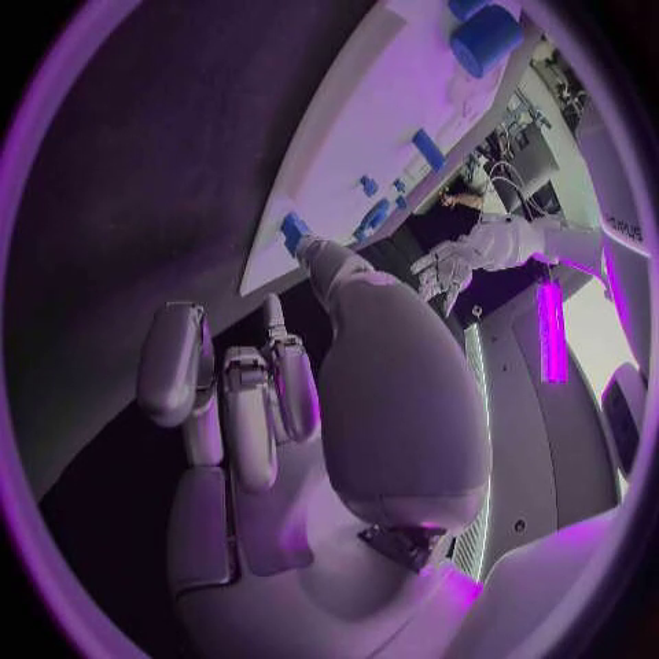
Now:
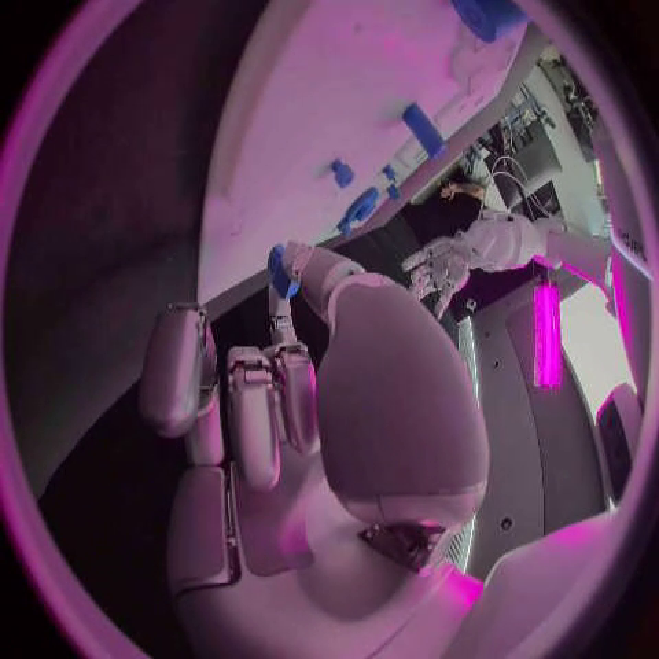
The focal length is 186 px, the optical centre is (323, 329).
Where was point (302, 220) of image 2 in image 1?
[330, 225]
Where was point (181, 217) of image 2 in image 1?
[248, 210]
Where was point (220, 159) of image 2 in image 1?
[289, 168]
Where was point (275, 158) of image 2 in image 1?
[328, 172]
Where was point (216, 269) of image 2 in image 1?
[261, 262]
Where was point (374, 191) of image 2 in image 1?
[385, 202]
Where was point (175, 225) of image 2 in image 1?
[242, 216]
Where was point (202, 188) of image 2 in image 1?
[268, 189]
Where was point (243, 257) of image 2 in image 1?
[282, 254]
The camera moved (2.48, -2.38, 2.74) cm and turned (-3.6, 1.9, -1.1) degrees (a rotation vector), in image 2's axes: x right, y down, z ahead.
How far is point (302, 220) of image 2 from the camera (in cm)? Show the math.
Match in image 1: (330, 225)
Lens distortion: too large to triangulate
Estimated depth ≈ 18.1 cm
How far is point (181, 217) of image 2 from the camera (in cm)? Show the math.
Match in image 1: (248, 210)
Lens distortion: too large to triangulate
Estimated depth ≈ 7.8 cm
